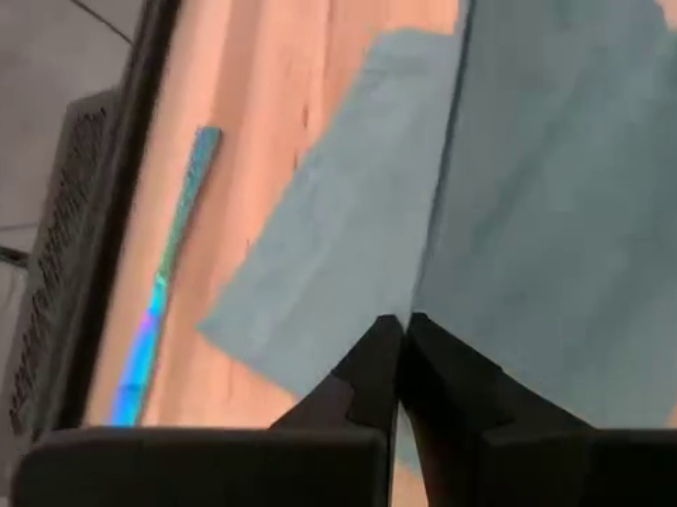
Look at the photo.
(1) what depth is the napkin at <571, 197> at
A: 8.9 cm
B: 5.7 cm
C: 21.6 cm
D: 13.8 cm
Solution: C
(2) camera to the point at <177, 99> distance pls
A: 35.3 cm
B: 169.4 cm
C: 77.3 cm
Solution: A
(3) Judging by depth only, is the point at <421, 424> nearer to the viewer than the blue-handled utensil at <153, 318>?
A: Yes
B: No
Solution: A
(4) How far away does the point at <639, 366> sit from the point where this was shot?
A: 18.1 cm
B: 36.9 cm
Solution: A
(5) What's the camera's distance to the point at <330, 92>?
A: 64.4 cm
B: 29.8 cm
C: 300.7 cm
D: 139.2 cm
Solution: B
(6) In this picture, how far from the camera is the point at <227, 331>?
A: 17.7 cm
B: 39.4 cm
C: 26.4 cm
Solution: C
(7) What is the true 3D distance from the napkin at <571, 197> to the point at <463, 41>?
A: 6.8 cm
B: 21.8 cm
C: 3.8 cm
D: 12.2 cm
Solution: D
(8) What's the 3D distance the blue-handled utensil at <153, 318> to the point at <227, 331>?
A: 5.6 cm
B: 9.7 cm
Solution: A
